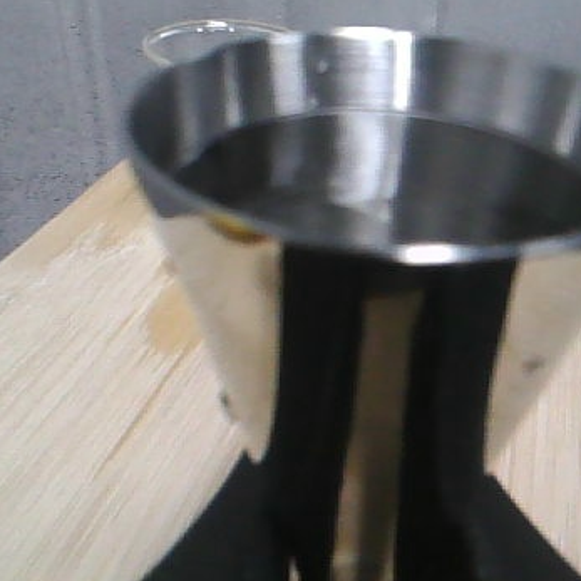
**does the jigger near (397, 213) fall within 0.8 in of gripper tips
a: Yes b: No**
b: No

